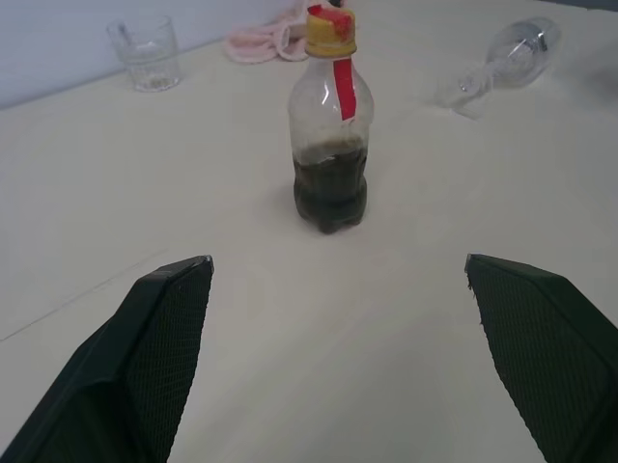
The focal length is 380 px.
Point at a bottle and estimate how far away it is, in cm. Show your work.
Position in the image: (331, 101)
Edges: (289, 116), (370, 122)
Size in pixels = √((370 − 289)² + (122 − 116)²) = 81 px
Physical size ≈ 5.6 cm
Depth = focal length × physical size ÷ size in pixels = 380 × 5.6 ÷ 81 = 26.3 cm
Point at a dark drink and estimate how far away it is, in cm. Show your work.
Position in the image: (329, 183)
Edges: (294, 187), (366, 185)
Size in pixels = √((366 − 294)² + (187 − 185)²) = 72 px
Physical size ≈ 5.6 cm
Depth = focal length × physical size ÷ size in pixels = 380 × 5.6 ÷ 72 = 29.6 cm
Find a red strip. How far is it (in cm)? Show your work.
Position in the image: (342, 67)
Edges: (341, 60), (348, 118)
Size in pixels = √((348 − 341)² + (118 − 60)²) = 58 px
Physical size ≈ 3.6 cm
Depth = focal length × physical size ÷ size in pixels = 380 × 3.6 ÷ 58 = 23.6 cm
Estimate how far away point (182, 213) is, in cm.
33.2
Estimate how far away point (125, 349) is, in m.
0.060
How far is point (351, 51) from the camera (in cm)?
22.5
